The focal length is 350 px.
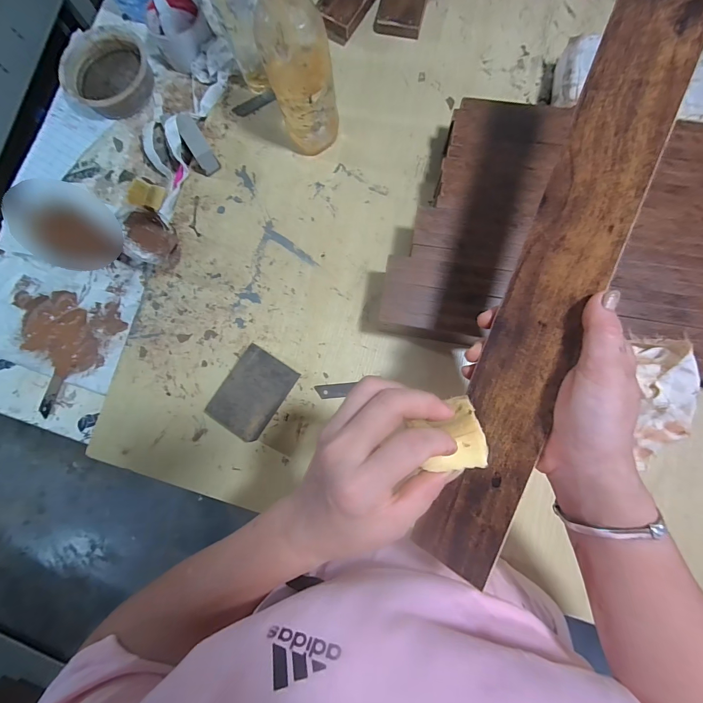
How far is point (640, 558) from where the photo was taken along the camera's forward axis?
0.213 meters

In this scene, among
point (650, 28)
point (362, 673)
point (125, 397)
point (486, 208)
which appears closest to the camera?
point (362, 673)

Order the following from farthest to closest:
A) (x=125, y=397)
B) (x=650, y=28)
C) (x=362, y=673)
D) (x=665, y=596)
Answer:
(x=125, y=397) → (x=650, y=28) → (x=665, y=596) → (x=362, y=673)

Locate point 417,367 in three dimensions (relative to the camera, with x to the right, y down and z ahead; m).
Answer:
(0.083, 0.020, 0.436)

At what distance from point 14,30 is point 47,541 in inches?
69.38

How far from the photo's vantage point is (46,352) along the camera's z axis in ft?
1.582

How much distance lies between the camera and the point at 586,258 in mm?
236

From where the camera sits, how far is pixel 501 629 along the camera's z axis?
0.877ft

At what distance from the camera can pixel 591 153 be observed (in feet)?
0.797

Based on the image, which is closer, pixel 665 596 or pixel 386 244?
pixel 665 596

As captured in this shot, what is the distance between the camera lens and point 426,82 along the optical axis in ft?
1.598

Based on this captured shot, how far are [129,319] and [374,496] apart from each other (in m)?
0.441

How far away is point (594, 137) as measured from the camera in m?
0.244

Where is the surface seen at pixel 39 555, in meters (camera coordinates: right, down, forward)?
(-1.205, 0.787, 1.346)

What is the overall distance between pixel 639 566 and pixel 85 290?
0.652 meters

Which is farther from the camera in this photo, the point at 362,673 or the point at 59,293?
the point at 59,293

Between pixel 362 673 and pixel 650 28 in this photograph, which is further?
pixel 650 28

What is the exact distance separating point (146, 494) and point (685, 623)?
1558 mm

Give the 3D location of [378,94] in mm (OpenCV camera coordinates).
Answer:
(38, -360, 488)

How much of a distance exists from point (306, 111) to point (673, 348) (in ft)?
1.510

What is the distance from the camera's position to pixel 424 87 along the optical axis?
48.7cm

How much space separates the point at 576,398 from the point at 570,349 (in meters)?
0.038

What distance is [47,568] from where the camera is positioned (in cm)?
131.6
